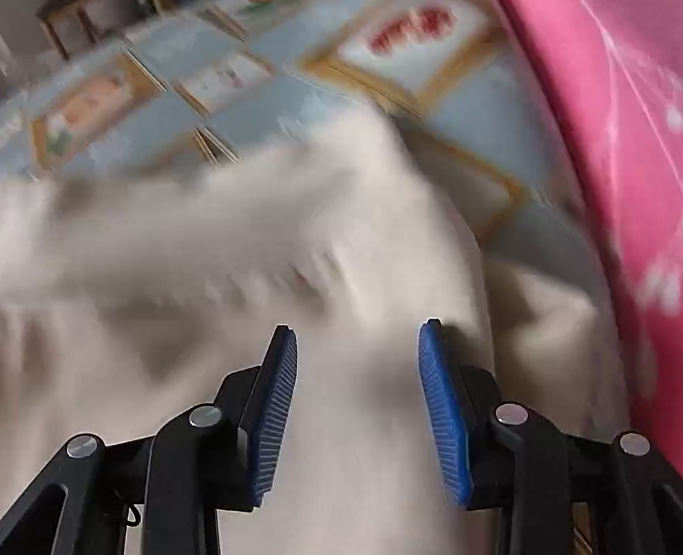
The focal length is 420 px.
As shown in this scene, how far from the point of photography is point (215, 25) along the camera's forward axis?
0.35m

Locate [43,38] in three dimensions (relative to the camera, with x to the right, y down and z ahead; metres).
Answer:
(-1.192, -0.894, 1.153)

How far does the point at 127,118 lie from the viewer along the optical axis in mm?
295

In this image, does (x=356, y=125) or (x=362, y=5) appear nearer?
(x=356, y=125)

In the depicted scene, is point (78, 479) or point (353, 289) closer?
point (78, 479)

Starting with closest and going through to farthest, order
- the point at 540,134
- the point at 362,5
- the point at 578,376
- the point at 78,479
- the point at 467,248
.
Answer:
the point at 78,479
the point at 578,376
the point at 467,248
the point at 540,134
the point at 362,5

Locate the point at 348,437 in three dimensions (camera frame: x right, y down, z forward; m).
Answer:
(0.002, 0.053, 0.134)

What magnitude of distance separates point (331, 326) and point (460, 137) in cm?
11.3

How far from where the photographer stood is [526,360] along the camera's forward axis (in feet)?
0.37

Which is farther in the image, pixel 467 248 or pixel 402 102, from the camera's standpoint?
pixel 402 102

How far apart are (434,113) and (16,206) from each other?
25.4cm

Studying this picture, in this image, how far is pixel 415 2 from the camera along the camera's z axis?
26.6 centimetres

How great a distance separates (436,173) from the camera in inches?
7.35

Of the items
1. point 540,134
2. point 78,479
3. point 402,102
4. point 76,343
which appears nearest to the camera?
point 78,479

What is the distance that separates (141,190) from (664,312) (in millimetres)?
261

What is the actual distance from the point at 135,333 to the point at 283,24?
30.1cm

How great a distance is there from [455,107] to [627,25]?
0.535 feet

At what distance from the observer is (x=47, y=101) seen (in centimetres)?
35.4

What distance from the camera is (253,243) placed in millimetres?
173

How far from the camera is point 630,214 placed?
6.52 inches

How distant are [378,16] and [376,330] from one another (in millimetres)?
254

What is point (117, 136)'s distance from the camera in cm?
28.4

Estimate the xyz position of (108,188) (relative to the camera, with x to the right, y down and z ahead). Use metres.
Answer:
(-0.132, -0.047, 0.208)
